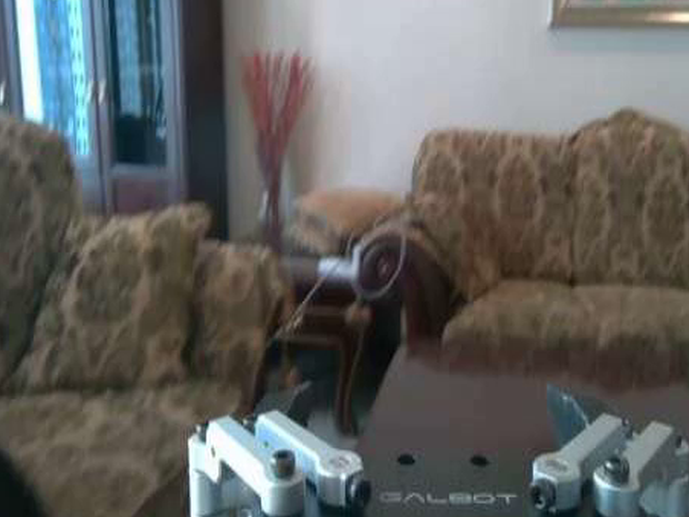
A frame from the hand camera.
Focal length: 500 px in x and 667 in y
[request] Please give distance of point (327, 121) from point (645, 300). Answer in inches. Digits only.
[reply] 70.1
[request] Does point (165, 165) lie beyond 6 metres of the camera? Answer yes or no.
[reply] No.
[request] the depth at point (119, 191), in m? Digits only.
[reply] 2.796
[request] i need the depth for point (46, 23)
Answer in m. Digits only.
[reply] 2.827
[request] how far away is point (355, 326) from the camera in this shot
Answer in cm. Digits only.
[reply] 196.2
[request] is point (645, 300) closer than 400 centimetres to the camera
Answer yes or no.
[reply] Yes.
